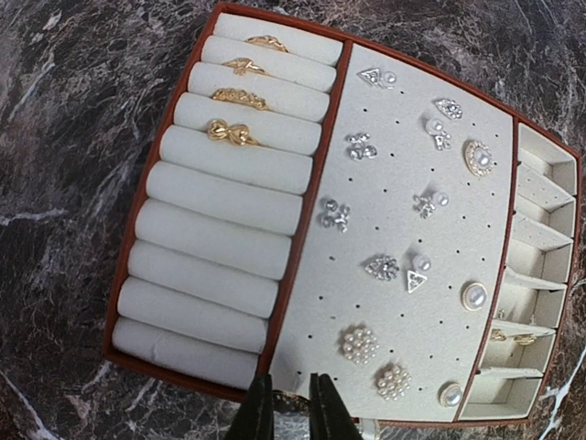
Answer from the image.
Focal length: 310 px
Between the spot at pixel column 320, row 357 and the spot at pixel column 150, row 95, the greater distance from the camera belongs to the spot at pixel column 150, row 95.
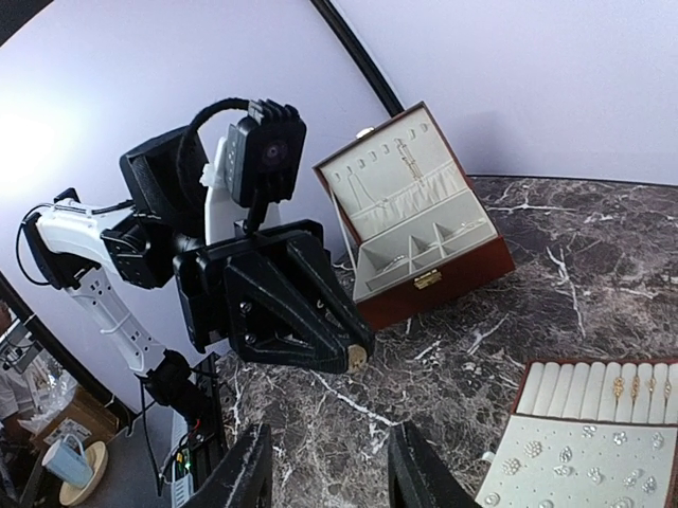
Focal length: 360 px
Between the spot at pixel column 498, row 321 and the spot at pixel column 511, row 415, the greater distance from the camera belongs to the spot at pixel column 498, row 321.
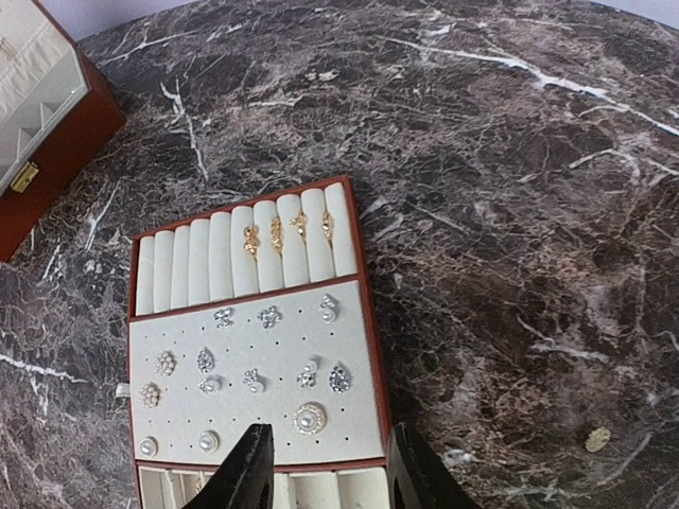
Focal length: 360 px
Between the spot at pixel column 371, row 305 and the spot at pixel column 367, row 216, the greater distance from the camera belongs to the spot at pixel column 367, row 216.
